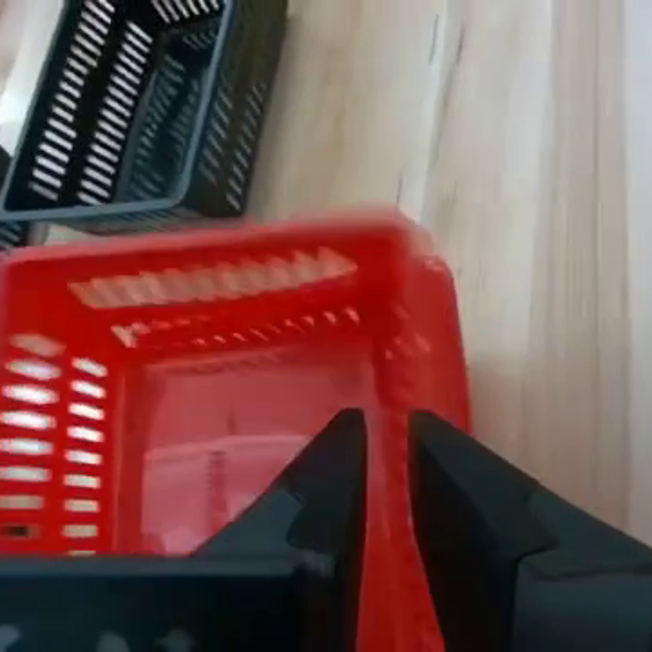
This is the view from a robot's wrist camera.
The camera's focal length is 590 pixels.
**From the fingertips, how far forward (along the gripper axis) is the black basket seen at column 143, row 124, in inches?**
~9.5 inches.

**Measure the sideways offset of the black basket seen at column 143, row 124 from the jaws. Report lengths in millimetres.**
114 millimetres left.

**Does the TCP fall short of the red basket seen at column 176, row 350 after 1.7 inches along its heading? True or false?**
True.

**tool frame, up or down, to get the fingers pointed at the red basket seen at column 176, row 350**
Down.

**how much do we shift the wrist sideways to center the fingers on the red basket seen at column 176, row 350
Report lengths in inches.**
2.6 inches left.

